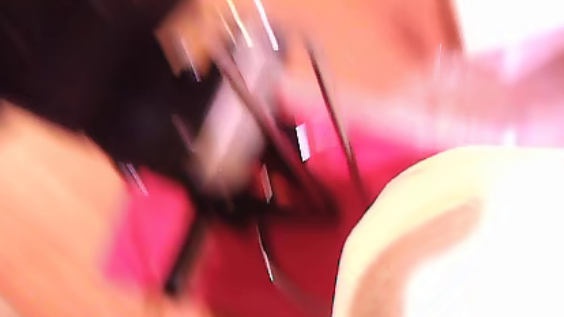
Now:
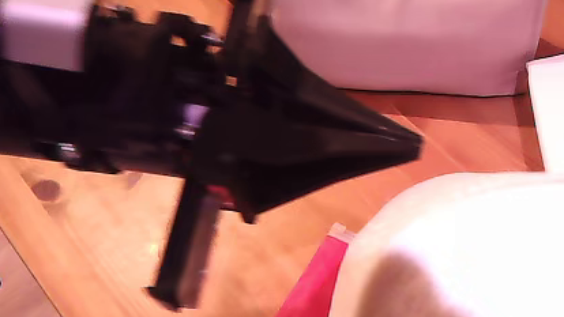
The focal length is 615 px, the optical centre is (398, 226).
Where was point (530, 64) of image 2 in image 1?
out of view
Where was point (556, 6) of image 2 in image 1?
out of view
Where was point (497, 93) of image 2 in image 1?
out of view
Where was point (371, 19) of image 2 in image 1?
out of view
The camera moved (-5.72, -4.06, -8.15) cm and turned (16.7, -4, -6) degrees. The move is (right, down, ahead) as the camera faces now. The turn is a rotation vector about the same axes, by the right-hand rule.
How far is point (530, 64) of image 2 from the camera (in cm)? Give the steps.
Match in image 1: out of view, so can't triangulate
Depth ≈ 58.1 cm
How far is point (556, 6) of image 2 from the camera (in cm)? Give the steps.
Match in image 1: out of view, so can't triangulate
Depth ≈ 69.1 cm
